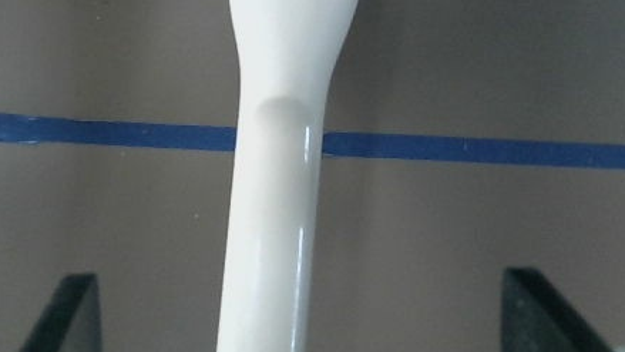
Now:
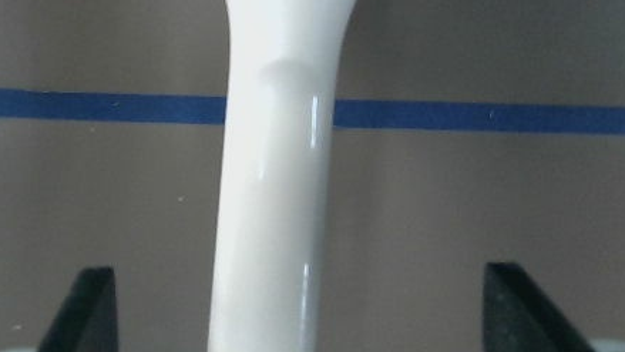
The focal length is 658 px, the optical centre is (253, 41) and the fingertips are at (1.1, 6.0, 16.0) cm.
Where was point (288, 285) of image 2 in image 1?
[284, 294]
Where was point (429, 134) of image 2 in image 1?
[411, 163]
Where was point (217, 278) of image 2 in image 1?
[225, 287]
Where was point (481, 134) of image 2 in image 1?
[457, 164]
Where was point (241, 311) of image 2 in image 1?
[244, 318]
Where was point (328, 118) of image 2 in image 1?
[318, 147]
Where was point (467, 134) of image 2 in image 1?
[445, 164]
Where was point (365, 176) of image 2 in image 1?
[356, 198]
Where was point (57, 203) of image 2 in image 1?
[90, 217]
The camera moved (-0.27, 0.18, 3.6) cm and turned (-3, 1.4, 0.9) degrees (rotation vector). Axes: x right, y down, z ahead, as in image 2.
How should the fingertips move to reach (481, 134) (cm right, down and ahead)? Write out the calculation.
Same point in image 1: (457, 164)
Lens distortion: small
With the camera's turn undone = (457, 164) rotated by (3, -1.4, -0.9) degrees = (440, 125)
Disparity in x = 440 - 481 = -41 px
Pixels from centre = 440 - 253 = 187 px
Depth = (focal length * move right - pixels from centre * move ahead) / disparity = (658 * (-0.27) - 187 * 3.6) / (-41) = (-177.66 - 673.2) / (-41) = -850.86 / (-41) = 20.8 cm
Right of the camera = (x - centre x) * depth / focal length = (481 - 253) * 20.8 / 658 = 7.2 cm
Down from the camera = (y - centre y) * depth / focal length = (134 - 41) * 20.8 / 658 = 2.9 cm
From the fingertips = (right, down, depth) - fingertips = (7.2, 2.9, 20.8) - (1.1, 6.0, 16.0) = (6.1, -3.1, 4.8) cm
If I closed now, would that point be between the fingertips? no
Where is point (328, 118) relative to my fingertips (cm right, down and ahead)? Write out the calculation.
Same point in image 1: (318, 147)
Lens distortion: small
With the camera's turn undone = (318, 147) rotated by (3, -1.4, -0.9) degrees = (303, 111)
Disparity in x = 303 - 328 = -25 px
Pixels from centre = 303 - 253 = 50 px
Depth = (focal length * move right - pixels from centre * move ahead) / disparity = (658 * (-0.27) - 50 * 3.6) / (-25) = (-177.66 - 180) / (-25) = -357.66 / (-25) = 14.3 cm
Right of the camera = (x - centre x) * depth / focal length = (328 - 253) * 14.3 / 658 = 1.6 cm
Down from the camera = (y - centre y) * depth / focal length = (118 - 41) * 14.3 / 658 = 1.7 cm
From the fingertips = (right, down, depth) - fingertips = (1.6, 1.7, 14.3) - (1.1, 6.0, 16.0) = (0.5, -4.3, -1.7) cm
If I closed now, would that point be between the fingertips? no
